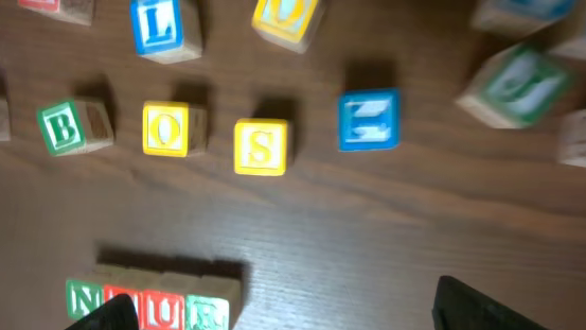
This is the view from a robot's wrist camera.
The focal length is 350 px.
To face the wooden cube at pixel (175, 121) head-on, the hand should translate 2.4 inches to the left and 0.9 inches up.
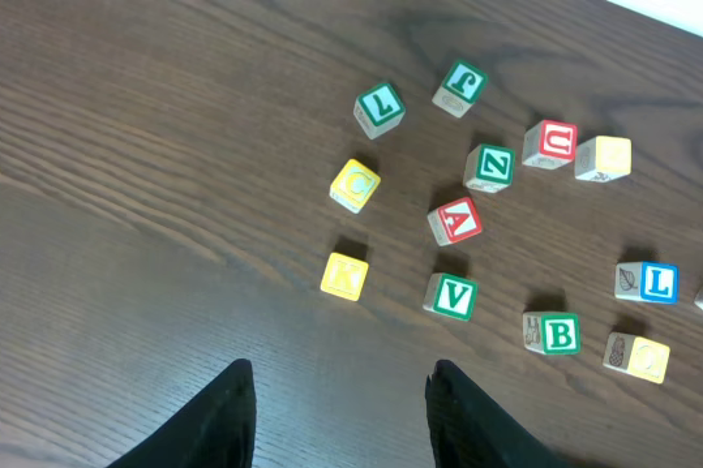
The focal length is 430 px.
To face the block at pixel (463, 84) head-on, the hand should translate 4.0 inches to the right and 1.2 inches up.
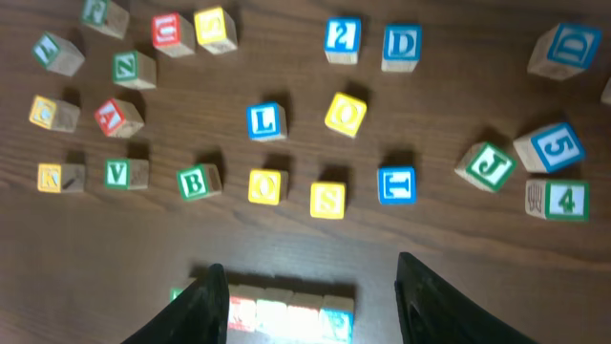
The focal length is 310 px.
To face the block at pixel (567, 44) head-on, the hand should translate 8.1 inches to the right and 2.4 inches up.
